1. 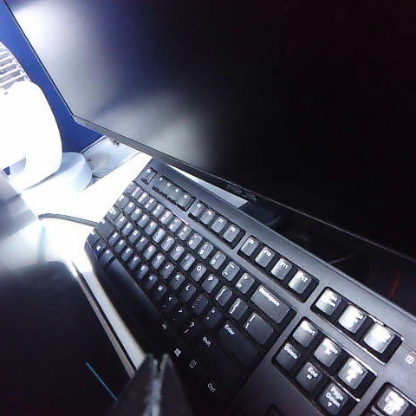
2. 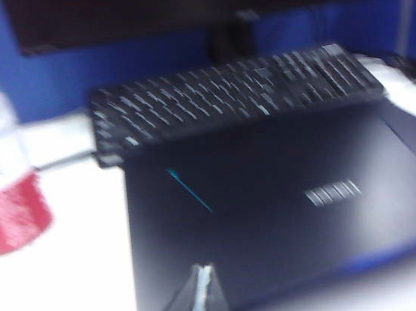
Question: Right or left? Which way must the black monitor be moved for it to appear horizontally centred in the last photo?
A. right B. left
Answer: A. right

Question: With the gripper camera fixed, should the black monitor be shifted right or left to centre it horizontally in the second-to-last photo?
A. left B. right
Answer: A. left

